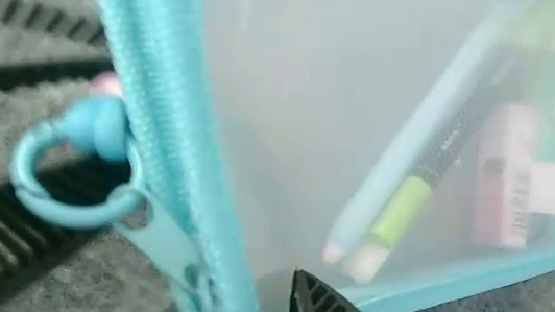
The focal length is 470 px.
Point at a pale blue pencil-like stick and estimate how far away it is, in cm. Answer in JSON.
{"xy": [456, 81], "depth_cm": 18.3}
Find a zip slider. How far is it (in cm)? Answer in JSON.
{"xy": [161, 238], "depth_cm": 8.8}
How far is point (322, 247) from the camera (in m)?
0.172
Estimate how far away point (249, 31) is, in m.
0.168
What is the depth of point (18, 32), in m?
0.106
